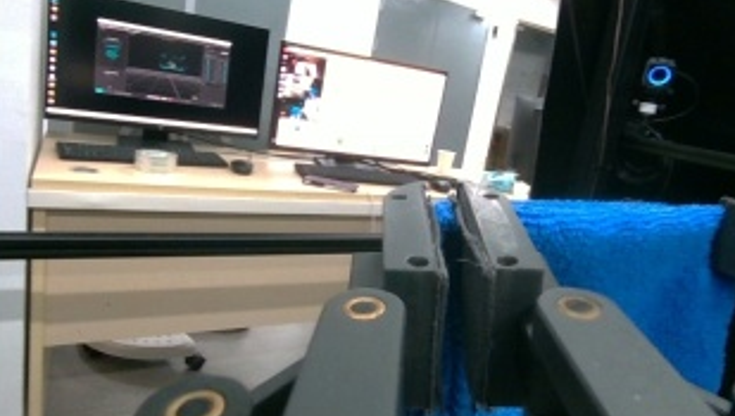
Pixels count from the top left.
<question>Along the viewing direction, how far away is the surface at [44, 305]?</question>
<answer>That's 122.4cm.</answer>
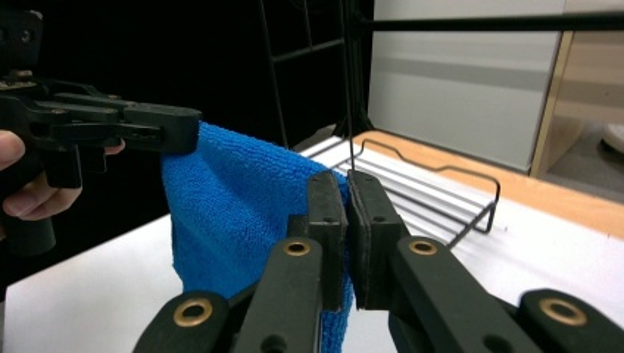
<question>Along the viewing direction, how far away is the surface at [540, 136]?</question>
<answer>That's 125.3cm.</answer>
